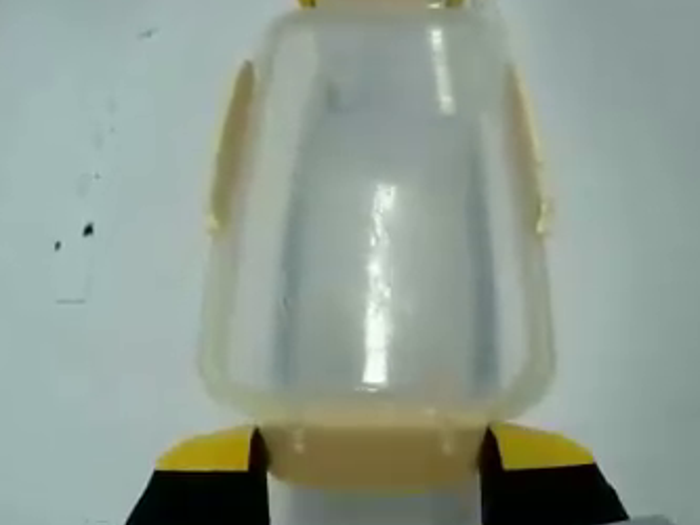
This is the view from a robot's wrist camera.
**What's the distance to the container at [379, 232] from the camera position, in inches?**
8.2in

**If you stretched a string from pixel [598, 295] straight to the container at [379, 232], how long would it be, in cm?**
12.4cm

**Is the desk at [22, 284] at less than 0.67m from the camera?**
Yep

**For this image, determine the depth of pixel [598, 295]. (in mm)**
213mm

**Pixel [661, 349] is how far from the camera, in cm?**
19.6cm

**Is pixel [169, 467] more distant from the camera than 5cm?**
Yep

